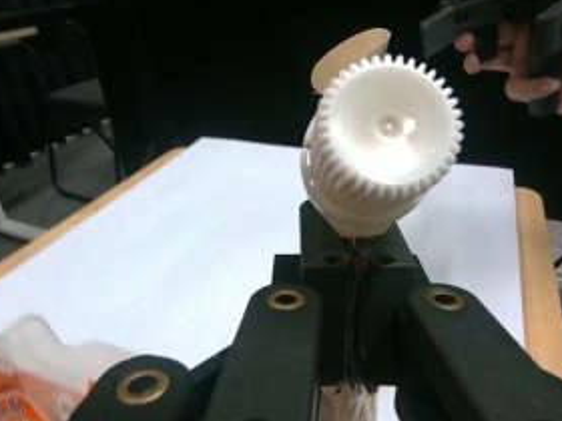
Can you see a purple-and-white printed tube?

No.

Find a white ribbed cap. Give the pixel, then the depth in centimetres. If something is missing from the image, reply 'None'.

(384, 143), 7.4 centimetres

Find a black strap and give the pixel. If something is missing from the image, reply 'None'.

None

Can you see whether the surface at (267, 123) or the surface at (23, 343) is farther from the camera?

The surface at (267, 123).

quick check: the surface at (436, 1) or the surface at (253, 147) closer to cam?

The surface at (253, 147).

